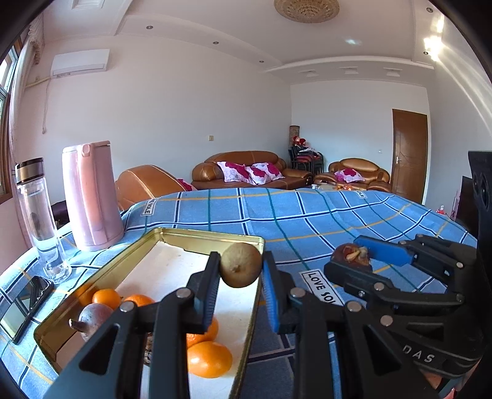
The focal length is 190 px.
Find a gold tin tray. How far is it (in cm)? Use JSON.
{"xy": [200, 235], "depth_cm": 30.2}
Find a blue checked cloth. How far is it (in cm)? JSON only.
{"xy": [307, 215], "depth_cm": 44.8}
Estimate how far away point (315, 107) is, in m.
3.818
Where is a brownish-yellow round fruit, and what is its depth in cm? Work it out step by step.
Location: (240, 265)
Edge pixels: (220, 263), (261, 267)
Size in pixels = √((261 − 220)² + (267 − 263)²) = 41 px
Real size ≈ 2.4 cm
Depth = focal length × real size ÷ size in pixels = 190 × 2.4 ÷ 41 = 11.1 cm
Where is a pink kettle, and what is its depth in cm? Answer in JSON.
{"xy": [90, 193], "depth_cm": 24.7}
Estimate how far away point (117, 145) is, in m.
1.883
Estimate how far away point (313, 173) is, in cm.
380.3
